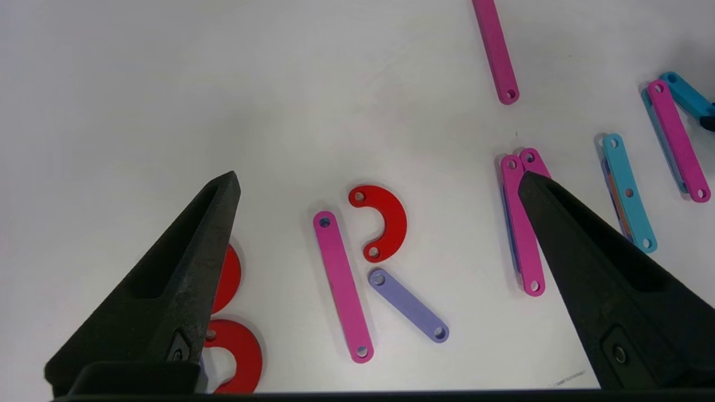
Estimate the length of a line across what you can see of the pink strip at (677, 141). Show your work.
Real span ≈ 13.0 cm
Edges: (653, 81), (703, 202)
Span in pixels = √((703 − 653)² + (202 − 81)²) = 131 px
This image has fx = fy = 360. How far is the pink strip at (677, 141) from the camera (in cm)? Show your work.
Distance from the camera = focal length × real span / span in pixels = 360 × 13.0 / 131 = 35.7 cm
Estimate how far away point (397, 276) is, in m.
0.320
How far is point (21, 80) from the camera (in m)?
0.303
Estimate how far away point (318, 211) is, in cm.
31.7
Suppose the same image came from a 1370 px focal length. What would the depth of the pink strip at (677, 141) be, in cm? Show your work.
Distance from the camera = focal length × real span / span in pixels = 1370 × 13.0 / 131 = 136.0 cm
